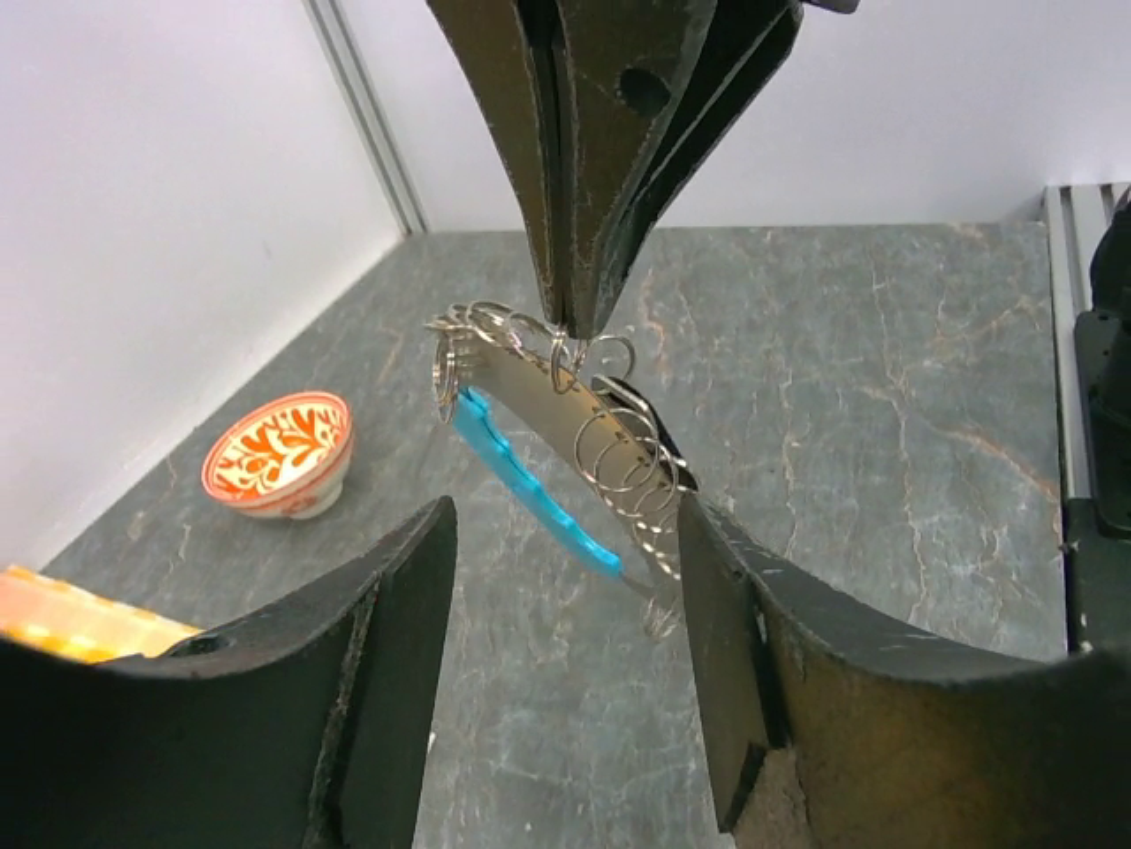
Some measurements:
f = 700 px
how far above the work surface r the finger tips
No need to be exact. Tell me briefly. The drop is 23cm.
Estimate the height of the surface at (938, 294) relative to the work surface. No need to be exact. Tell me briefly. It's 0cm up.
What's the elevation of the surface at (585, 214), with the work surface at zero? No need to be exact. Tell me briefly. It's 29cm up.
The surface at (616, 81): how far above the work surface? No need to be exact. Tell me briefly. It's 31cm up.
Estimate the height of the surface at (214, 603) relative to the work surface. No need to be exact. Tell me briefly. It's 0cm up.
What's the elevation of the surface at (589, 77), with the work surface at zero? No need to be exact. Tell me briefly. It's 32cm up.
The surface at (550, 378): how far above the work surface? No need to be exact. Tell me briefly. It's 24cm up.
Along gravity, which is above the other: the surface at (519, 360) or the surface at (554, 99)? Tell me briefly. The surface at (554, 99) is higher.
